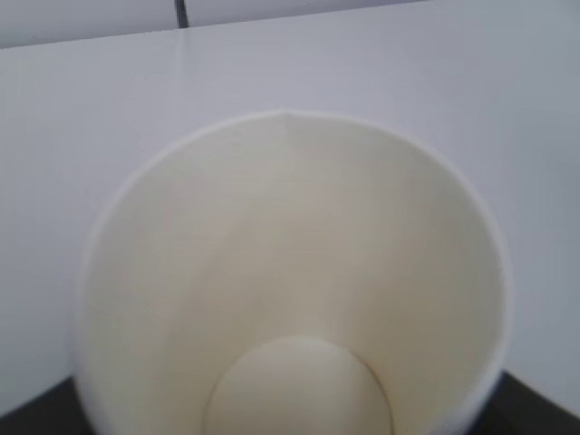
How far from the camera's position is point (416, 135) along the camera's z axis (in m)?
0.234

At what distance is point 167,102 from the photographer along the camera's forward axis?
267 mm

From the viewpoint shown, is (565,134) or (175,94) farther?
(175,94)

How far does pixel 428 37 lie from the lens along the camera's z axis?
0.326 meters

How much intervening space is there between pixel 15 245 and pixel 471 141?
0.215m

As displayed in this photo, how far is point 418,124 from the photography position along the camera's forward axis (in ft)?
0.795

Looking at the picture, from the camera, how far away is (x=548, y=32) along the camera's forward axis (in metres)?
0.326

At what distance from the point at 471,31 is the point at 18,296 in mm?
327

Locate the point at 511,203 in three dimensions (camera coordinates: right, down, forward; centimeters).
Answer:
(9.6, 0.0, 19.4)

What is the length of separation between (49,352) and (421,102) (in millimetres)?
219

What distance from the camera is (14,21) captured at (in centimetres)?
33.6

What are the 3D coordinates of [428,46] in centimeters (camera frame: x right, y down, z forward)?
(9.7, -10.9, 31.4)

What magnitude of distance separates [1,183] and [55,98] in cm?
8.2

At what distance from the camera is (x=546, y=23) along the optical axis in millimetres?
337

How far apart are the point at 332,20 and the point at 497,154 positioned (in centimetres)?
19.4

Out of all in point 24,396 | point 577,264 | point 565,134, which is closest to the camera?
point 24,396

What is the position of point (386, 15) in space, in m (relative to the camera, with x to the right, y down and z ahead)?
(0.077, -0.149, 0.359)

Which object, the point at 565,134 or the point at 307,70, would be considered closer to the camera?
the point at 565,134

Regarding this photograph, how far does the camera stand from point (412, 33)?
33.2 cm

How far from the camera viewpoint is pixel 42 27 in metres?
0.342

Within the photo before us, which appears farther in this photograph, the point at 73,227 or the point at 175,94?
the point at 175,94

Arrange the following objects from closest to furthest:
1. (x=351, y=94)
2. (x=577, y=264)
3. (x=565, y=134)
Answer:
(x=577, y=264)
(x=565, y=134)
(x=351, y=94)

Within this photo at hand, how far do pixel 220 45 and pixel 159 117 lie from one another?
0.325ft
